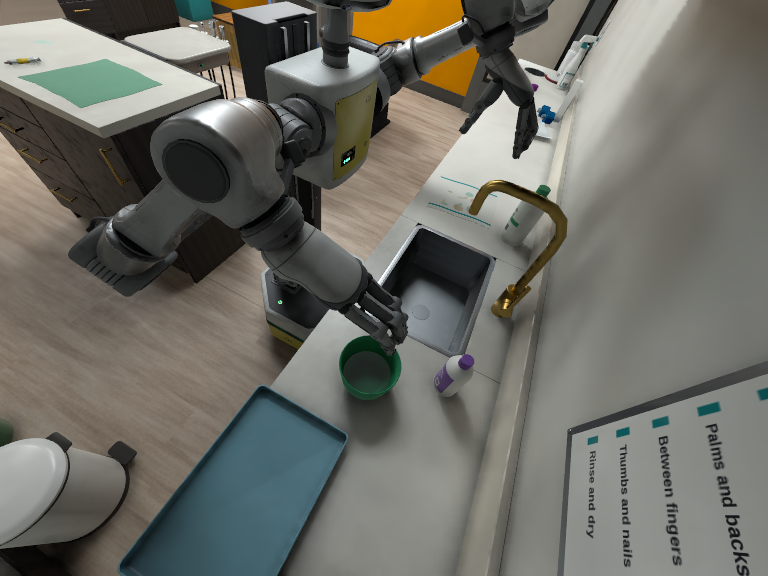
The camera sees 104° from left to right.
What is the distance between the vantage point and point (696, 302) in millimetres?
299

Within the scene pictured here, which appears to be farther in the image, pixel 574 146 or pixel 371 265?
pixel 574 146

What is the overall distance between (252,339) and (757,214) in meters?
1.629

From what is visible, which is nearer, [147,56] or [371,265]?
[371,265]

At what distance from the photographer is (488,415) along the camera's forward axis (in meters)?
0.607

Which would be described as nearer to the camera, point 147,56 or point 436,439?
point 436,439

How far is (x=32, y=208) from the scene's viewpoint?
176.7 centimetres

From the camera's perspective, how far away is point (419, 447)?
1.806 ft

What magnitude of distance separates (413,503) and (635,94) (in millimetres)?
1071

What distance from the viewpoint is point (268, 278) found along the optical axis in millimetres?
1440

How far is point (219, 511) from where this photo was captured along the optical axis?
450 mm

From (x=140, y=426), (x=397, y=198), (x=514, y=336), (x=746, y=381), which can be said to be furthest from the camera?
(x=397, y=198)

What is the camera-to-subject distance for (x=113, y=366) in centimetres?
133.4

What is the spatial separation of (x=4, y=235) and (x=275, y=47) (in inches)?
80.77

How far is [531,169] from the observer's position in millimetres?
1261

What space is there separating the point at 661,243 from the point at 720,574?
353 millimetres

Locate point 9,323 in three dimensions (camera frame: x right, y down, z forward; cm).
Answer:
(-170.8, 16.2, 136.9)

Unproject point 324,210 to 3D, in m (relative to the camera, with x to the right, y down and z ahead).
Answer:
(-0.432, -0.563, 2.181)

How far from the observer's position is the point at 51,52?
1.179 m

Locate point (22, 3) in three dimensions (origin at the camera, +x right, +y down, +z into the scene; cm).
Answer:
(-285.1, -224.4, 236.7)

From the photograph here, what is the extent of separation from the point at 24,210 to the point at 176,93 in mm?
1460

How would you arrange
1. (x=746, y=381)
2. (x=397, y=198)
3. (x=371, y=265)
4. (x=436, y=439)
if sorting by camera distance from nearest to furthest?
(x=746, y=381) < (x=436, y=439) < (x=371, y=265) < (x=397, y=198)

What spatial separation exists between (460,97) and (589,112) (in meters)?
2.937
